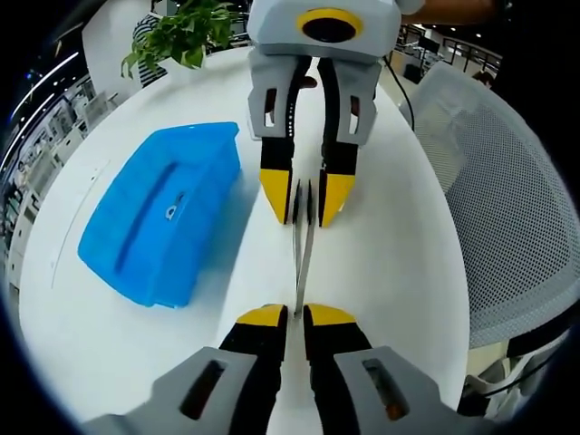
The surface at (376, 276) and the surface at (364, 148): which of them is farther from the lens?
the surface at (364, 148)
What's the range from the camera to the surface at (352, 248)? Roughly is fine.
15 centimeters
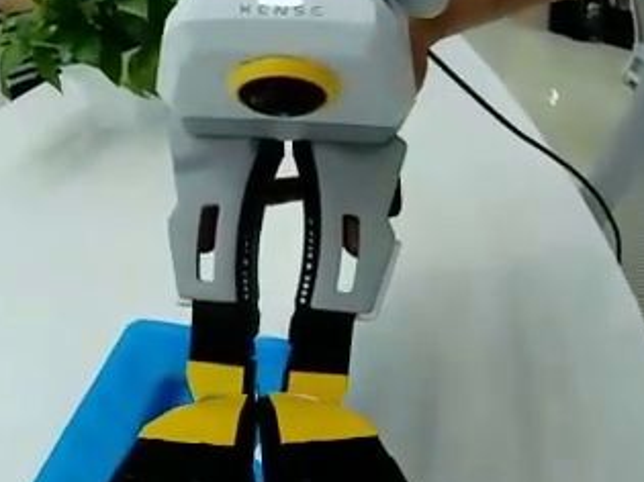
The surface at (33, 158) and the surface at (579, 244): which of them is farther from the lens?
the surface at (33, 158)
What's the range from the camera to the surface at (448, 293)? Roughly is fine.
31 centimeters
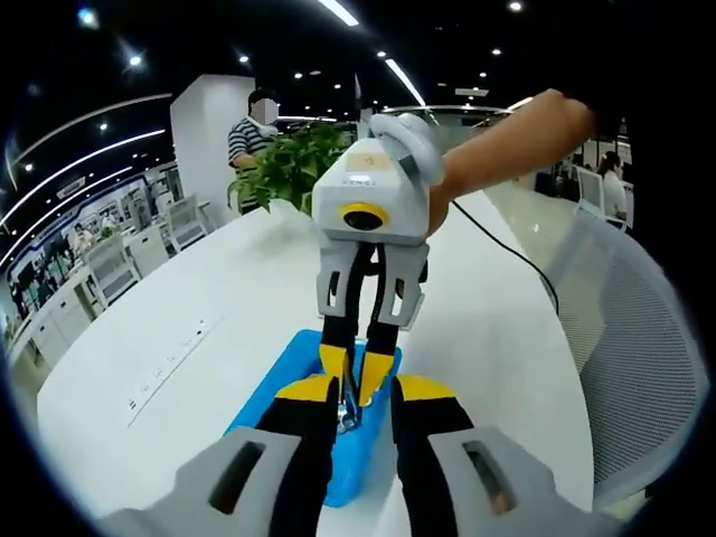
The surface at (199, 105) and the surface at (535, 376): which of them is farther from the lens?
the surface at (199, 105)
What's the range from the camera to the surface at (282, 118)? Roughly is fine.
397 centimeters
